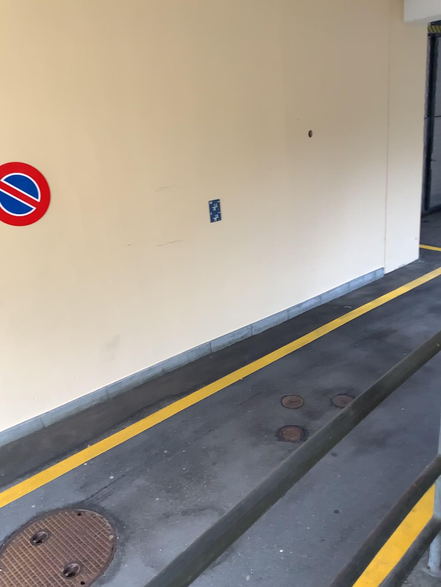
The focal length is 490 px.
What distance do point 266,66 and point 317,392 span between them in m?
3.31

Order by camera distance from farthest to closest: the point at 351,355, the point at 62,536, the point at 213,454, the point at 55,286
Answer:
the point at 351,355 > the point at 55,286 > the point at 213,454 > the point at 62,536

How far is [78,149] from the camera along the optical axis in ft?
13.3

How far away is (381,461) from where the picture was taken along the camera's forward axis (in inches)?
137

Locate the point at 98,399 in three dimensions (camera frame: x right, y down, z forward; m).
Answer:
(-1.16, 1.07, 4.65)

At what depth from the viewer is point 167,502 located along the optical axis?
131 inches

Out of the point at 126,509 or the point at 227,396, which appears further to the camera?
the point at 227,396

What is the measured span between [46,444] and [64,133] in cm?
259

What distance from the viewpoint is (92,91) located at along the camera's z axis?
402cm

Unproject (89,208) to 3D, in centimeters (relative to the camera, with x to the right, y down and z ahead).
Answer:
(-113, -68, 423)

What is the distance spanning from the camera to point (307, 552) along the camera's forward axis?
2.83 meters

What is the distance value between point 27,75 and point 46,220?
3.62 ft

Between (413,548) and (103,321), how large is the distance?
3.47 meters

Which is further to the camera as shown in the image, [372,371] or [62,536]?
[372,371]

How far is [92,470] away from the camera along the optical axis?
3736mm

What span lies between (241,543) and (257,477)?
24.7 inches

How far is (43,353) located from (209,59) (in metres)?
3.14

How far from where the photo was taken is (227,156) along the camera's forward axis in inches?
196

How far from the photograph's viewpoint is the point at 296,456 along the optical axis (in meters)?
0.89

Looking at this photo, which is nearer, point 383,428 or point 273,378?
point 383,428

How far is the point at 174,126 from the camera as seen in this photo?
458 cm

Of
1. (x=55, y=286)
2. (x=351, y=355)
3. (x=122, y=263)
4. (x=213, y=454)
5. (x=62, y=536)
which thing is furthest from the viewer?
(x=351, y=355)

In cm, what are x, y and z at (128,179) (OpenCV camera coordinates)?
(-82, -98, 440)
